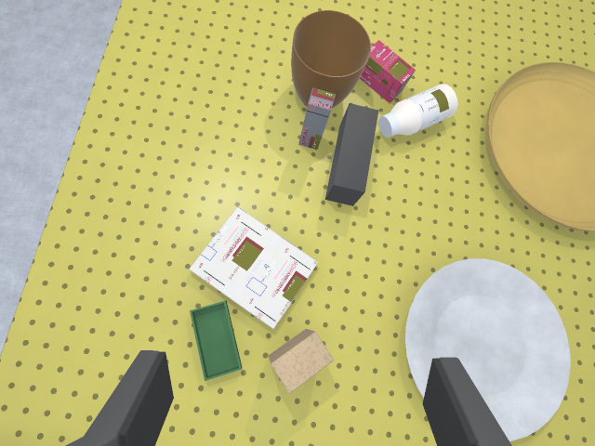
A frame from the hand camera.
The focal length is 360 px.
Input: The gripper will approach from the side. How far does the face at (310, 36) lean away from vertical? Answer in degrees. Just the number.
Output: 4
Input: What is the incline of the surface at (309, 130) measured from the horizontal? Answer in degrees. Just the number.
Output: 90
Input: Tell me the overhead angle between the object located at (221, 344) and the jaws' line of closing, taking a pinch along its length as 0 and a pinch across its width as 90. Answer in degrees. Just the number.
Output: 73
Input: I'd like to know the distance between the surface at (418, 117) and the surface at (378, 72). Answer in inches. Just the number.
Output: 3
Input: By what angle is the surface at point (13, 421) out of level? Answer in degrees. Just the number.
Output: 0
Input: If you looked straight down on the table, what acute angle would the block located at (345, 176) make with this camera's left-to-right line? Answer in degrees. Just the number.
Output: 78
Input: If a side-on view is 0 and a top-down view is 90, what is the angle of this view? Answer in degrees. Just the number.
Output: 74
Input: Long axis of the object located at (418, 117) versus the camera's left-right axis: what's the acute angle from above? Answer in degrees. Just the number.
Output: 27
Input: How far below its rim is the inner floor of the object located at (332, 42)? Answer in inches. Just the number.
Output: 4
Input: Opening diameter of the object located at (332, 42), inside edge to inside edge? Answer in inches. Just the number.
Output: 4
